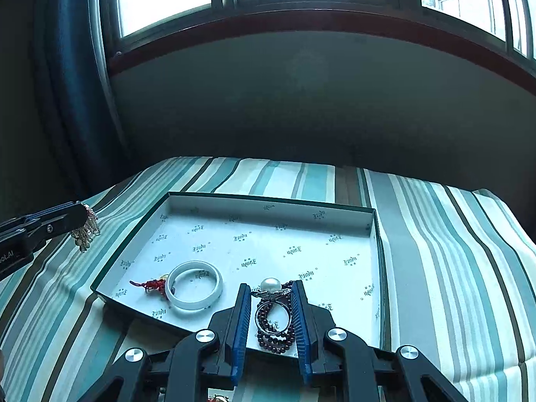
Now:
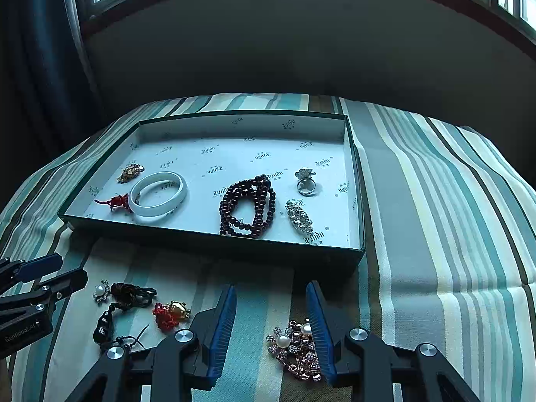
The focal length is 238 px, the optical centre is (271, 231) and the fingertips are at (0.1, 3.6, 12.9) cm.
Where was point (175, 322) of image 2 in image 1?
out of view
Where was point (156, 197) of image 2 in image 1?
[191, 286]
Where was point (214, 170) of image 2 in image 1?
[248, 264]
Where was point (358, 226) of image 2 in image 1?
[379, 339]
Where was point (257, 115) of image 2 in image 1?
[288, 203]
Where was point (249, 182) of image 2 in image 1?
[283, 286]
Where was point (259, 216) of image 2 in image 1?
[292, 322]
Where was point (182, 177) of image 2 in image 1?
[218, 270]
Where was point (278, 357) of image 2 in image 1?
out of view
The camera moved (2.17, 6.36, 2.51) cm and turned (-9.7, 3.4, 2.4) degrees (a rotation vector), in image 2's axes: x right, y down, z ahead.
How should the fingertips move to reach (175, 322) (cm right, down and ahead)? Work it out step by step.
In image 1: out of view, so can't triangulate
Depth ≈ 15.6 cm
Right of the camera ≈ -7.1 cm
Down from the camera ≈ 6.8 cm
From the fingertips = (right, down, depth) − fingertips = (-7.1, 6.8, 15.6) − (0.1, 3.6, 12.9) = (-7.2, 3.2, 2.7) cm
Between the fingers? no
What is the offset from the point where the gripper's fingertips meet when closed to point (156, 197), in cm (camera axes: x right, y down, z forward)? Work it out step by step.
In image 1: (191, 286)
Lens distortion: too large to triangulate
Depth ≈ 24.7 cm
Right of the camera ≈ -13.2 cm
Down from the camera ≈ -3.9 cm
From the fingertips = (right, down, depth) − fingertips = (-13.2, -3.9, 24.7) − (0.1, 3.6, 12.9) = (-13.3, -7.5, 11.8) cm
Between the fingers? no
